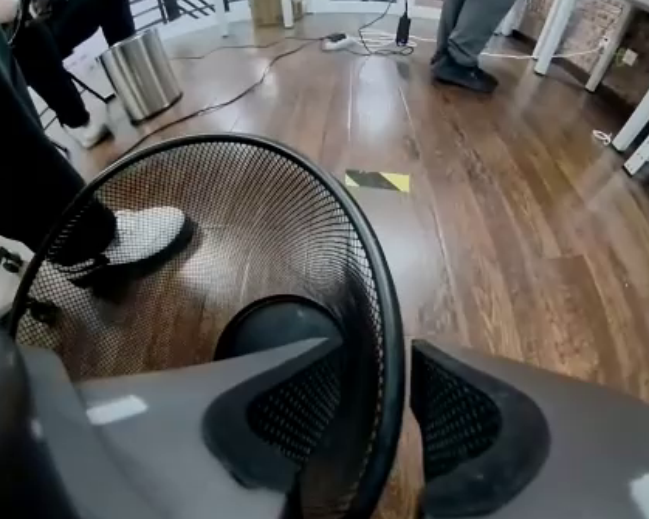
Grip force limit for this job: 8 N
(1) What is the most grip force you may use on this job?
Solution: 8 N
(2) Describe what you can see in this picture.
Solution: Your gripper's grey jaws are at a black mesh basket above a brown plank floor, with people's legs, a shiny metal bin, cables and white furniture legs around the room.
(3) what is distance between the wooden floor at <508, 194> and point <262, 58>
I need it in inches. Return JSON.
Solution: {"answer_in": 46.9}
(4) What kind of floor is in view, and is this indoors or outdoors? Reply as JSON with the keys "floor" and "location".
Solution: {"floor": "brown wood-look planks", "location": "indoors"}
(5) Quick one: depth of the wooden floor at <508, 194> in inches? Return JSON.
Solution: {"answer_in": 15.3}
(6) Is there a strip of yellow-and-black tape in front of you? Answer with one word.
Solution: Yes
